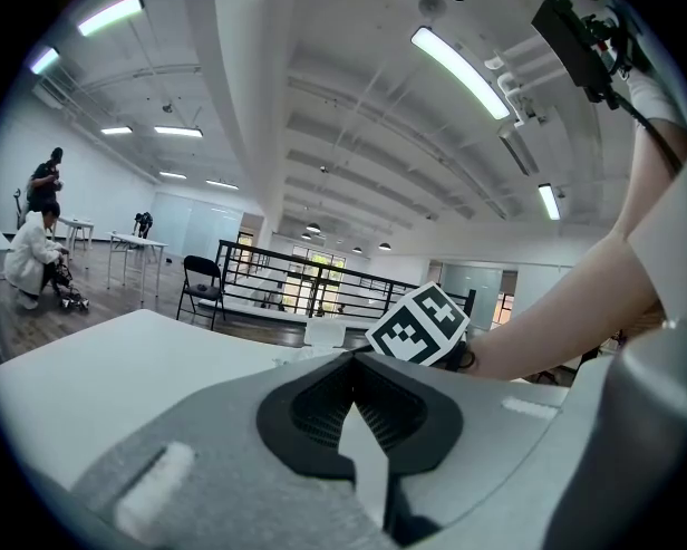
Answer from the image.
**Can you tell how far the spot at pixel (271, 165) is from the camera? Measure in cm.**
309.5

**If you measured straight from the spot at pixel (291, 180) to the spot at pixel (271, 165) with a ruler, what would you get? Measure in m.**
1.975

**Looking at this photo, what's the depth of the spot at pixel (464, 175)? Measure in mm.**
2439

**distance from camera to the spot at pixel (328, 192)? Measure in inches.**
209.7

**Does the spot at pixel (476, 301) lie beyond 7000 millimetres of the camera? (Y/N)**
N.

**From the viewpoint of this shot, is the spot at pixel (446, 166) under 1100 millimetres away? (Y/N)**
N.

